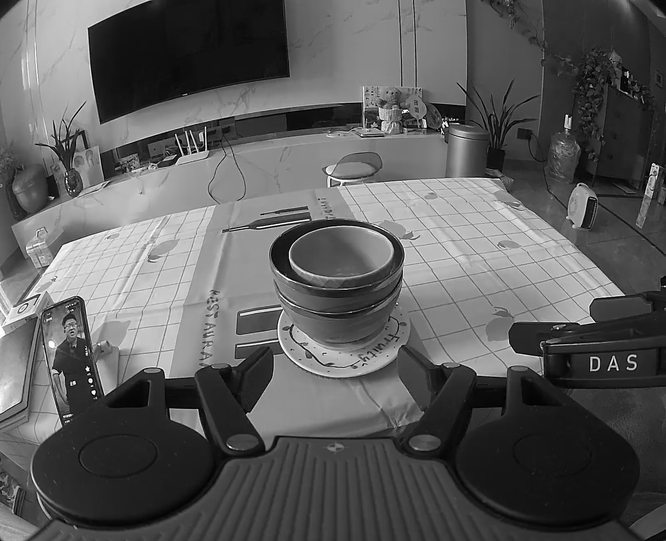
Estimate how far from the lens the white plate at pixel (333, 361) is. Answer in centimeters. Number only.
30.2

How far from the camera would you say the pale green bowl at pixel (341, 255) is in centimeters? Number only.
31.6

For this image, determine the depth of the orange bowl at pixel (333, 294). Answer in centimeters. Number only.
25.3

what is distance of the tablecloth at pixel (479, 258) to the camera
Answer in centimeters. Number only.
45.0

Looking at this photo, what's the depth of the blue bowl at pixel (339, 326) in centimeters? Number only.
27.0

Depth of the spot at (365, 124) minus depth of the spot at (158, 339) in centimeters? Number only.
137.2

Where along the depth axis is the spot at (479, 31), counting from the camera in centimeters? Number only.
140.1

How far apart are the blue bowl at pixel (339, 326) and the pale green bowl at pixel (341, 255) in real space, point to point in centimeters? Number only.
8.0

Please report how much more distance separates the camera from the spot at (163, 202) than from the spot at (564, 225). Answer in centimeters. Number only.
20.2

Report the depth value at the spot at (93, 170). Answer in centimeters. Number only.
145.5

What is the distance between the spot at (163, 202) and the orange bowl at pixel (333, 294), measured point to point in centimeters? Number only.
168.0

